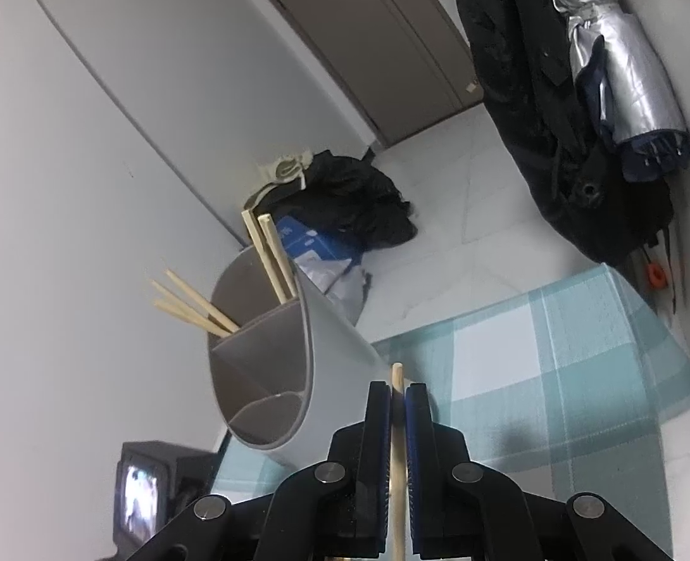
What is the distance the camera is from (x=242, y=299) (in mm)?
285

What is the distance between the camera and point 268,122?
1825mm

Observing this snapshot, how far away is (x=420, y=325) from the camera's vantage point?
3.448 feet

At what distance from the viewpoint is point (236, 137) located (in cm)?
162.7

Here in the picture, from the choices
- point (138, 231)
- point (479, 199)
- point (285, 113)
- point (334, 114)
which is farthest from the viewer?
point (334, 114)

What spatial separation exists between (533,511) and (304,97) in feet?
7.832

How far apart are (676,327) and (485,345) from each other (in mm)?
523

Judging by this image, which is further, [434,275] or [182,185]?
[182,185]

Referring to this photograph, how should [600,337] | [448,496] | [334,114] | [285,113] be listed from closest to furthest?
[448,496], [600,337], [285,113], [334,114]

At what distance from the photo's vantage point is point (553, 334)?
0.260m

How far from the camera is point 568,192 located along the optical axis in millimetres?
358

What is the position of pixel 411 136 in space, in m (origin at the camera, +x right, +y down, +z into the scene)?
(0.420, -0.962, 2.453)

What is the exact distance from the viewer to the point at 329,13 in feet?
6.639

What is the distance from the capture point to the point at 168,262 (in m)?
1.211

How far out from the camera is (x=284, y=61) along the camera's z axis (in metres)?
2.100

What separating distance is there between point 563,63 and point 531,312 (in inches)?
9.04

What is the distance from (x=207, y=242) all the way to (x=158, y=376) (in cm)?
51.4

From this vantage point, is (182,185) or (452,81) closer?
(182,185)

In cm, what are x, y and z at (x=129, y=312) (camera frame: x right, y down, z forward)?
(-65.9, 9.0, 105.5)

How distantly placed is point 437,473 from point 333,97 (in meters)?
2.618

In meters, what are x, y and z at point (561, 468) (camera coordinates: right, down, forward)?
(0.125, 0.112, 0.185)

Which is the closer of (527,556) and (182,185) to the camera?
(527,556)

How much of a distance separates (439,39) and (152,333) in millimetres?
2127
